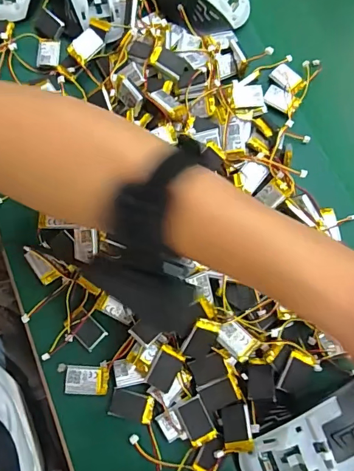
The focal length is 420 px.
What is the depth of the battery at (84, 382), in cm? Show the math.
Edge pixels: (65, 380), (108, 380)
Actual size ≈ 3.3 cm
Size in pixels = 108 - 65 = 43 px
Distance from the camera = focal length × actual size / size in pixels = 420 × 3.3 / 43 = 32.2 cm
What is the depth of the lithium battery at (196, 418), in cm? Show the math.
Edge pixels: (185, 401), (206, 441)
Actual size ≈ 3.3 cm
Size in pixels = √((206 - 185)² + (441 - 401)²) = 45 px
Distance from the camera = focal length × actual size / size in pixels = 420 × 3.3 / 45 = 30.8 cm
